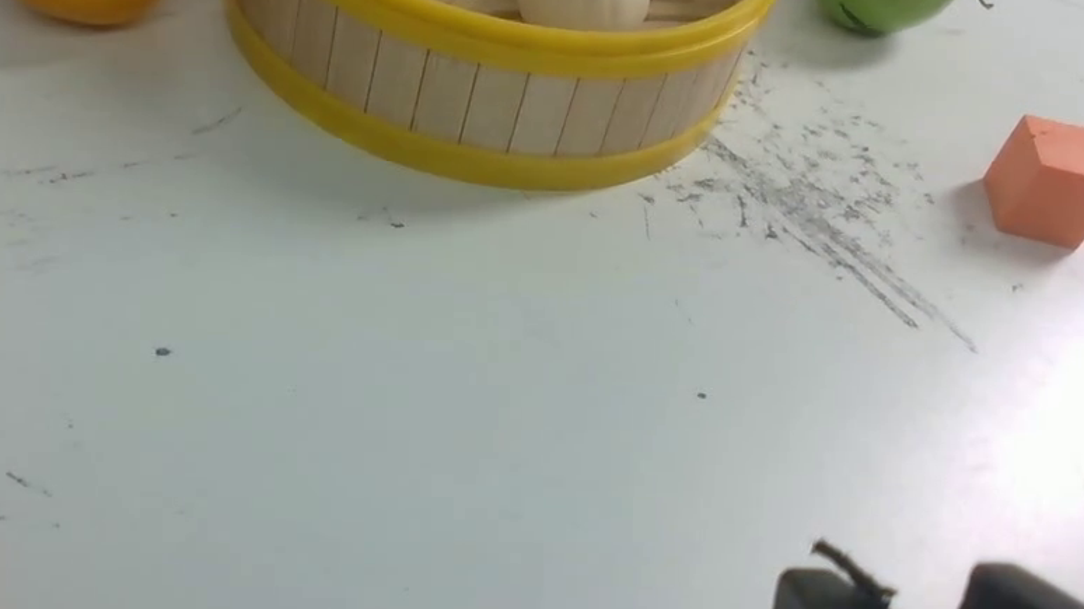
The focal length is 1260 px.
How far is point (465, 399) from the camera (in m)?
0.401
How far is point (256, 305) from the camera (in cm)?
41.3
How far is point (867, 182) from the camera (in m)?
0.524
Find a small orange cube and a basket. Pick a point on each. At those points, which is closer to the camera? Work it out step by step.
Small orange cube: at (1053, 179), depth ≈ 49.7 cm
Basket: at (493, 100), depth ≈ 45.1 cm
Depths: 45.1 < 49.7
Answer: basket
